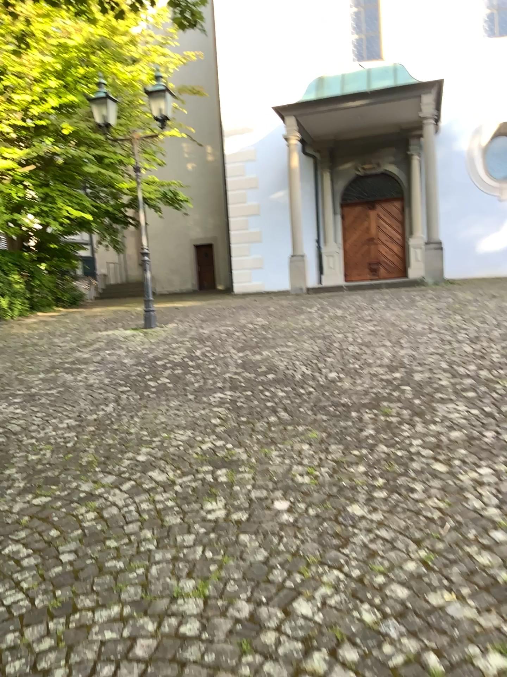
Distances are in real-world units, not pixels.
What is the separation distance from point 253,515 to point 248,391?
200cm

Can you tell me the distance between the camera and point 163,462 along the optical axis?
3189 millimetres

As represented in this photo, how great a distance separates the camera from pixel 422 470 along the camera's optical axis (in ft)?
8.90

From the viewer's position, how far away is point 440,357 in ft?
15.2

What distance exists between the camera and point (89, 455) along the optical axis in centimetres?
343

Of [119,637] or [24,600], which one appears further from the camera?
[24,600]

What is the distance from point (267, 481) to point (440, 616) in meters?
1.20

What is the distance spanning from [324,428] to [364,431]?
250mm

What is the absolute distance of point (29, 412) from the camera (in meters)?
4.43

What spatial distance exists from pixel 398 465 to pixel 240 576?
112cm

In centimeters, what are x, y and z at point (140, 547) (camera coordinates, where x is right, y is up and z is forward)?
(-46, -88, 230)

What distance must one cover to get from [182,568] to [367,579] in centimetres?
68

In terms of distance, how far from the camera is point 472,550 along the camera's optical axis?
2.04 meters

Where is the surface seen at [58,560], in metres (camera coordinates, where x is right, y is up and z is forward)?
(-0.78, -0.92, 2.26)

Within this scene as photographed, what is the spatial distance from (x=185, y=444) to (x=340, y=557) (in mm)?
1581

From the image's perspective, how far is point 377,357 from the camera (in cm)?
490

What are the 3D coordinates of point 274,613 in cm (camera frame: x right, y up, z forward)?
(7, -90, 180)

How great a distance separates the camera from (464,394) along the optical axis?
148 inches

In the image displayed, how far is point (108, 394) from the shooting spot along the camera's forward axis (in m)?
4.87
